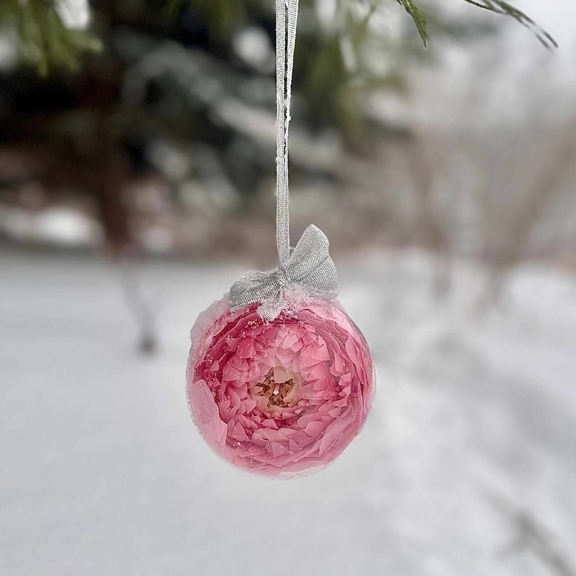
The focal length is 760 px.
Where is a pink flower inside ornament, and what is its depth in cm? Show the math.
Pixel: (280, 384)
Opposite edges: (186, 382), (373, 386)
Apparent span = √((373 - 186)² + (386 - 382)²) = 187 px
Real span ≈ 7.6 cm
Depth = focal length · real span / apparent span = 760 · 7.6 / 187 = 30.9 cm
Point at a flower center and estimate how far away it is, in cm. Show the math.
Pixel: (278, 392)
Opposite edges: (255, 384), (297, 400)
Apparent span = √((297 - 255)² + (400 - 384)²) = 45 px
Real span ≈ 1.8 cm
Depth = focal length · real span / apparent span = 760 · 1.8 / 45 = 30.4 cm
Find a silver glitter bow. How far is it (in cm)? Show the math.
Pixel: (287, 275)
Opposite edges: (231, 308), (329, 256)
Apparent span = √((329 - 231)² + (308 - 256)²) = 111 px
Real span ≈ 4.7 cm
Depth = focal length · real span / apparent span = 760 · 4.7 / 111 = 32.2 cm
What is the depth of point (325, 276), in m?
0.324
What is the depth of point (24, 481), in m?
0.427
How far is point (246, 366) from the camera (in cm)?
30.6
